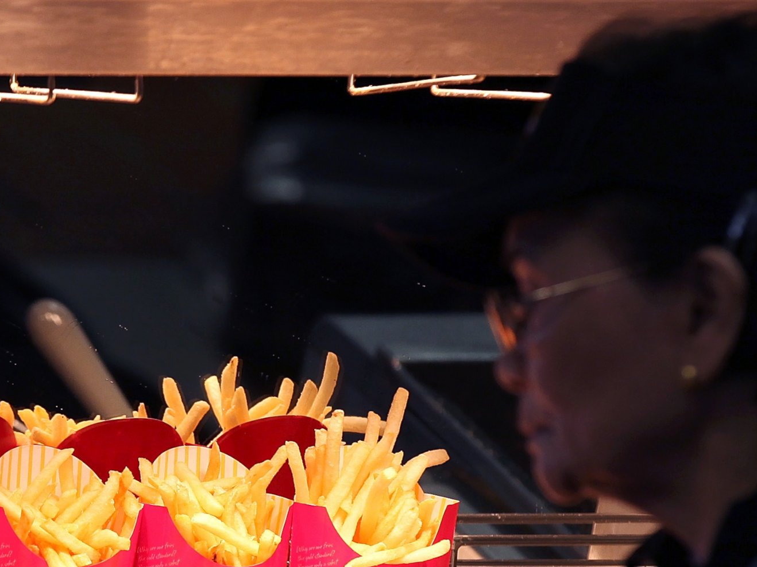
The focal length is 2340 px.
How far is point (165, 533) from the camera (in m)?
1.419
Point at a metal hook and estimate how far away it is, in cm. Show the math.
Position in the image: (84, 93)
Edge pixels: (11, 86), (143, 96)
Apparent size = √((143 - 11)² + (96 - 86)²) = 132 px
Physical size ≈ 7.1 cm
Distance = focal length · physical size / apparent size = 2340 · 7.1 / 132 = 125.9 cm
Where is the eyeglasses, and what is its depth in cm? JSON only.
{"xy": [521, 307], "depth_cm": 96.2}
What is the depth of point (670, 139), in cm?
90.7
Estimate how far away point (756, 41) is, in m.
0.914
